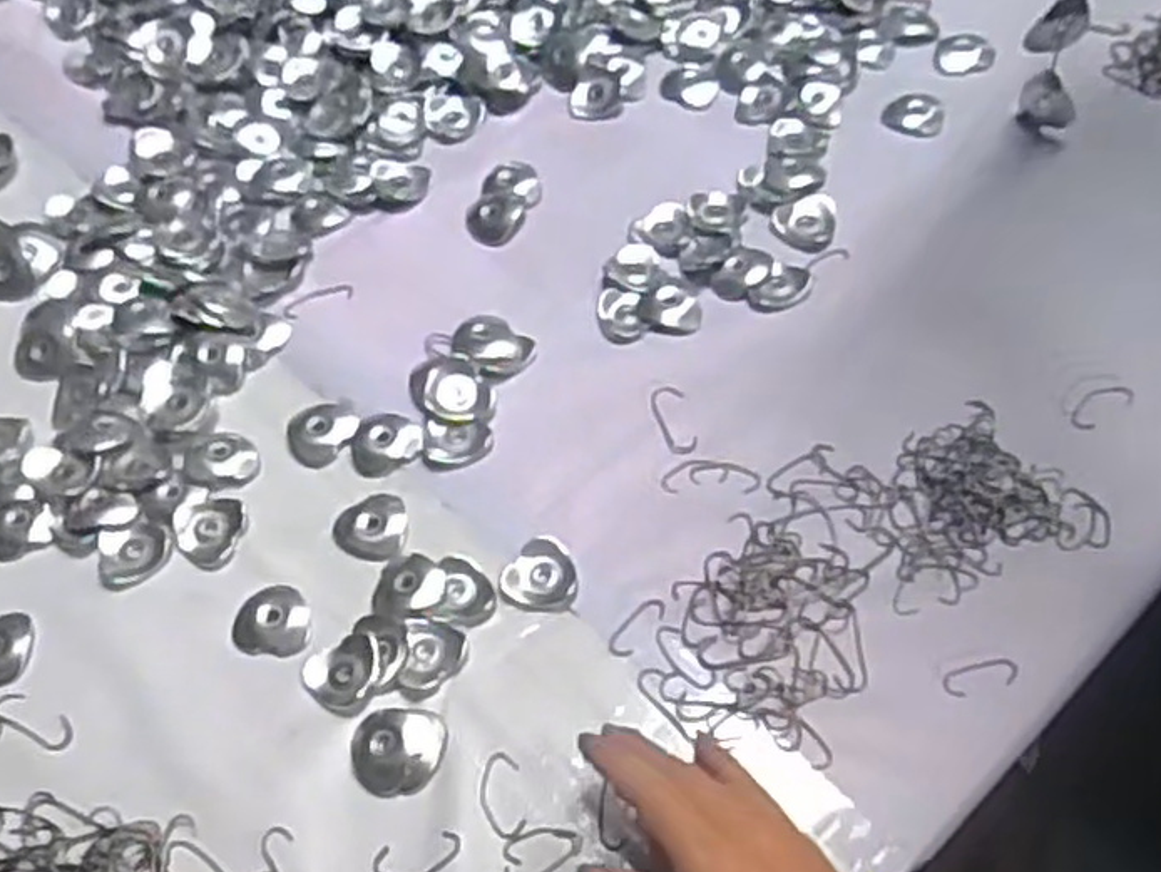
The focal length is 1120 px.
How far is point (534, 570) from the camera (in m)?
0.53
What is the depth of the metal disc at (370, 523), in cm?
55.4
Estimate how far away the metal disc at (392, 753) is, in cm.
49.4
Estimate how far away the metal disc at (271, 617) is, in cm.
53.1
